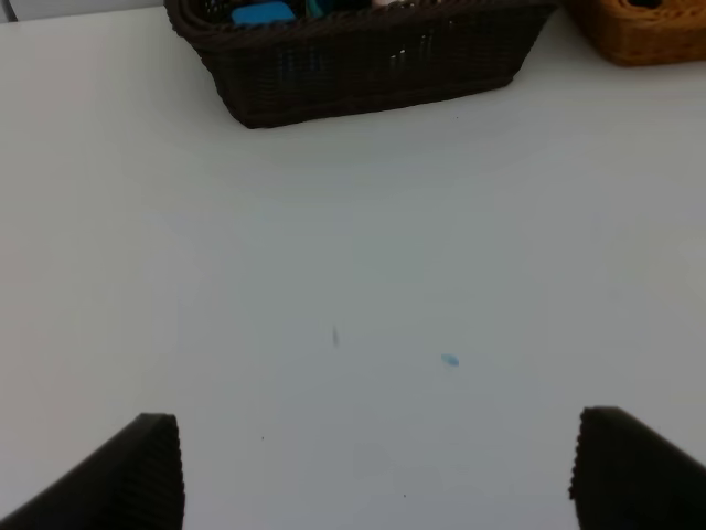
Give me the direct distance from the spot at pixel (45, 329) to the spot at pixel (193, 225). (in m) Roughly 0.117 m.
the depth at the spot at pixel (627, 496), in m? Roughly 0.096 m.
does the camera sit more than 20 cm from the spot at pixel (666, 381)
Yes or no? Yes.
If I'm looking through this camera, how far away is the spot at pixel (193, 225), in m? Roughly 0.474 m.
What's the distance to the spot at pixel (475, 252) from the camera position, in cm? Roughly 46.3 cm.
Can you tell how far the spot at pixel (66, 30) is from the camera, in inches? Roughly 24.7 in.
